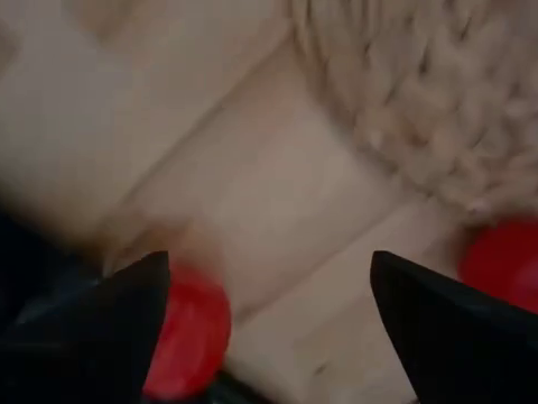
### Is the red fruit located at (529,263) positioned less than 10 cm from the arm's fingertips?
no

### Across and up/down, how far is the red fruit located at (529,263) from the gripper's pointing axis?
right: 16.7 cm; down: 5.3 cm

